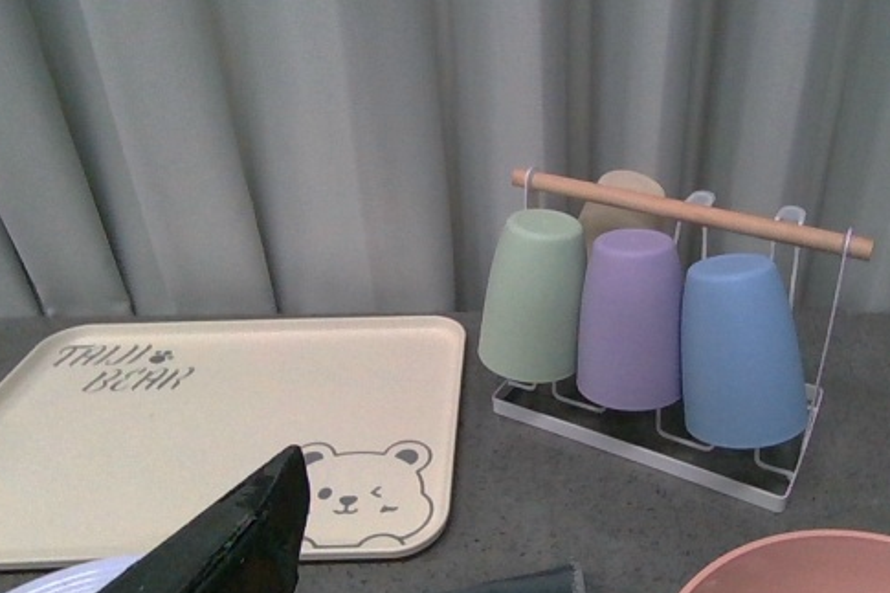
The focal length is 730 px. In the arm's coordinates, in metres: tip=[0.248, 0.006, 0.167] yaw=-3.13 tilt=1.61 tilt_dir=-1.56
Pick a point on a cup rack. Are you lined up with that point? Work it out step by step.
Cup rack: pixel (760, 476)
Spot straight below the gripper: below the picture
Offset right in the picture ≈ 0.138 m
Offset up in the picture ≈ 0.310 m
Picture right, in the arm's axes = (cos(yaw), sin(yaw)) = (cos(-3.13), sin(-3.13)) = (-1.000, -0.012)
Picture up, in the arm's axes = (-sin(yaw), cos(yaw)) = (0.012, -1.000)
Move = offset right × picture right + offset up × picture up = 0.138 × (-1.000, -0.012) + 0.310 × (0.012, -1.000) = (-0.134, -0.312) m
Goal = tip + move = (0.248, 0.006) + (-0.134, -0.312) = (0.114, -0.306) m
Distance to move = √((-0.134)² + (-0.312)²) = 0.340 m
Lined up (within 0.02 m)? 0.340 ≥ 0.02, so no
